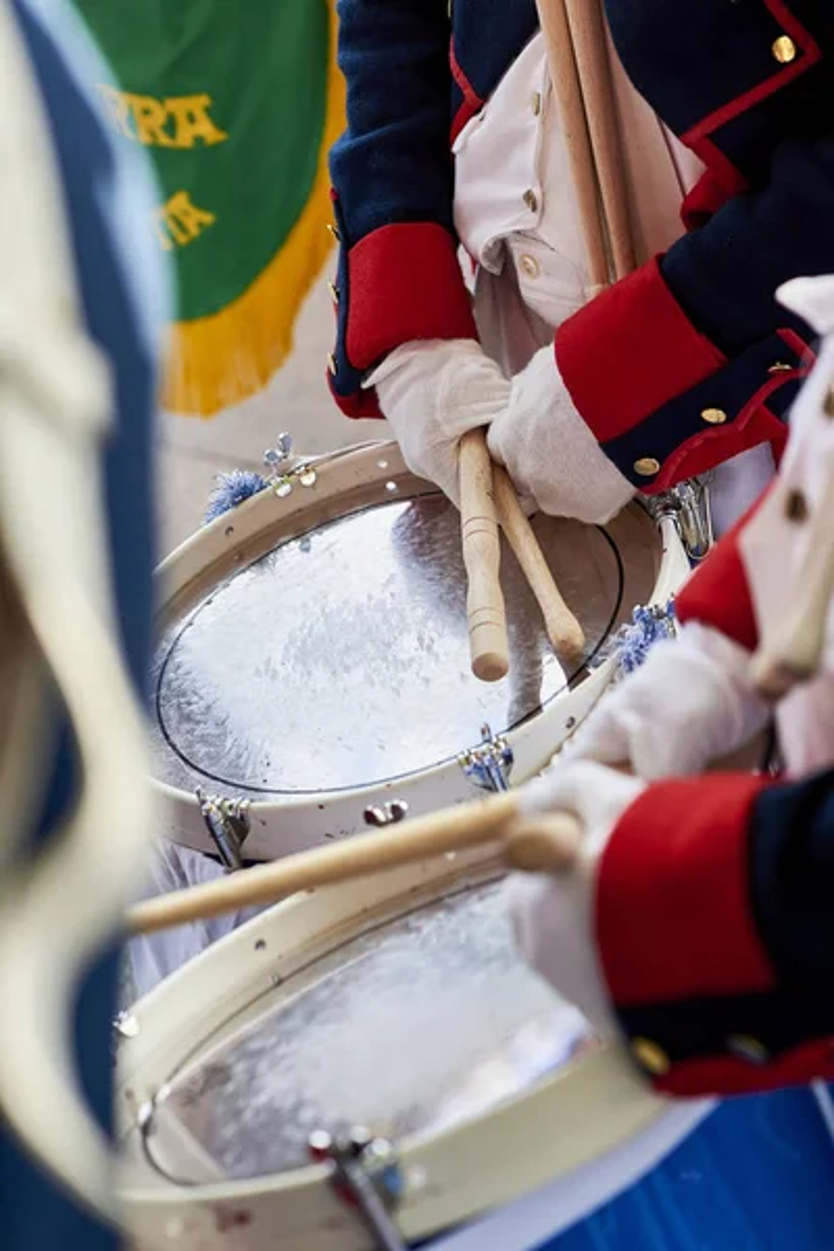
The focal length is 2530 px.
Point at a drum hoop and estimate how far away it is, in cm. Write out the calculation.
Pixel: (447, 1151)
Edges: (134, 1022), (664, 1151)
Size in pixels = √((664 - 134)² + (1151 - 1022)²) = 545 px
Actual size ≈ 28.4 cm
Distance from the camera = focal length × actual size / size in pixels = 2530 × 28.4 / 545 = 131.8 cm
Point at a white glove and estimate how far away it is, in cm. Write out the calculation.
Pixel: (570, 889)
Edges: (566, 997), (578, 764)
Size in pixels = √((578 - 566)² + (997 - 764)²) = 233 px
Actual size ≈ 11.9 cm
Distance from the camera = focal length × actual size / size in pixels = 2530 × 11.9 / 233 = 129.2 cm
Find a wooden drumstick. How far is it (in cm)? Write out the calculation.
Pixel: (370, 860)
Edges: (128, 914), (574, 818)
Size in pixels = √((574 - 128)² + (914 - 818)²) = 456 px
Actual size ≈ 24.1 cm
Distance from the camera = focal length × actual size / size in pixels = 2530 × 24.1 / 456 = 133.7 cm
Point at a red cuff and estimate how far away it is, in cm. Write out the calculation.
Pixel: (680, 895)
Edges: (666, 1001), (697, 778)
Size in pixels = √((697 - 666)² + (1001 - 778)²) = 225 px
Actual size ≈ 11.1 cm
Distance from the camera = focal length × actual size / size in pixels = 2530 × 11.1 / 225 = 124.8 cm
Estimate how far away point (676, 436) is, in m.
1.922
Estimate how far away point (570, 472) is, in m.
1.954
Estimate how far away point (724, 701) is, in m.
1.356
